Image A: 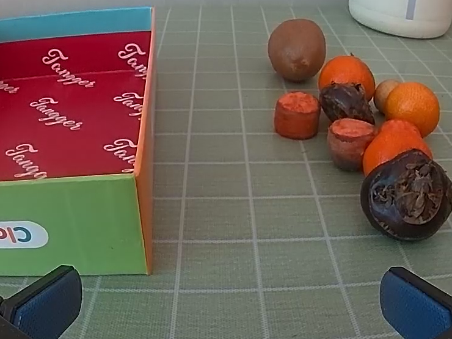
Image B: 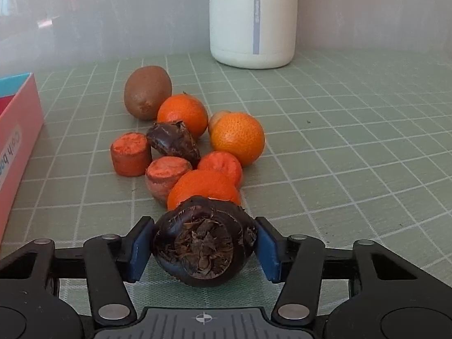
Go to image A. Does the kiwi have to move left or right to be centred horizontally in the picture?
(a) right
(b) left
(b)
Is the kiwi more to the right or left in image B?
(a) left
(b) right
(a)
